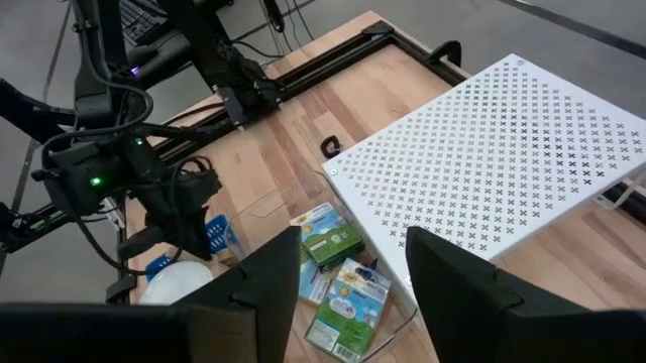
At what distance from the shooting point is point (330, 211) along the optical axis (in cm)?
50.9

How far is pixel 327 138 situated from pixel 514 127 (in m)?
0.34

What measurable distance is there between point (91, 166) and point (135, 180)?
0.06 m

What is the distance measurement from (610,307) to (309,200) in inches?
17.14

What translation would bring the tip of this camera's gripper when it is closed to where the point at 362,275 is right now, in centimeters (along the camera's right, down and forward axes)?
(4.3, 10.5, 32.4)

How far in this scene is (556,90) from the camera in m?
0.41

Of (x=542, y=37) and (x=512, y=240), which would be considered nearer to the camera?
(x=512, y=240)

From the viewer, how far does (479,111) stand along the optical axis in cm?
42.5

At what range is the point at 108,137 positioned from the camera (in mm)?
390

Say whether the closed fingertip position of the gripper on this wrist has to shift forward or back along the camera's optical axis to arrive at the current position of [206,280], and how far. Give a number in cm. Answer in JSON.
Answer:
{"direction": "forward", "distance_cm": 25.1}

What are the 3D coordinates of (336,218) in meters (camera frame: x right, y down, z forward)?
(0.021, 0.054, 0.497)

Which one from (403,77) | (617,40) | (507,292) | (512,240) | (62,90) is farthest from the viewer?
(62,90)

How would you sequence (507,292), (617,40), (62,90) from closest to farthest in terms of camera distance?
(507,292) → (617,40) → (62,90)

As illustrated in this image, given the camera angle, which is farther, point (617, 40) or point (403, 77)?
point (617, 40)

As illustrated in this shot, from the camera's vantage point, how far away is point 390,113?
662mm

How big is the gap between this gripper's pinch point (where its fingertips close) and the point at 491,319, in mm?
53

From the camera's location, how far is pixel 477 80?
457mm

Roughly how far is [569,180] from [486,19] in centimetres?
228.1

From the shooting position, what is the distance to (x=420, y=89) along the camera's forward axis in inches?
26.63

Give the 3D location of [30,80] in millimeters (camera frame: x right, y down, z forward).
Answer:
(-3035, -1069, 3371)

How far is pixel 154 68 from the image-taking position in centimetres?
96.0

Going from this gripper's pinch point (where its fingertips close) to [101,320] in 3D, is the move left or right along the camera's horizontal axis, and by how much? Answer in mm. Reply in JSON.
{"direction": "left", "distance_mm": 34}

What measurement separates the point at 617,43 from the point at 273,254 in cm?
242.3

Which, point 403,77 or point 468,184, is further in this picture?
point 403,77

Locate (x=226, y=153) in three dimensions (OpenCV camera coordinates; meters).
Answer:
(-0.215, -0.065, 0.732)

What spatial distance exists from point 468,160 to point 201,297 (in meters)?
0.39

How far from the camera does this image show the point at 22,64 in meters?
3.68
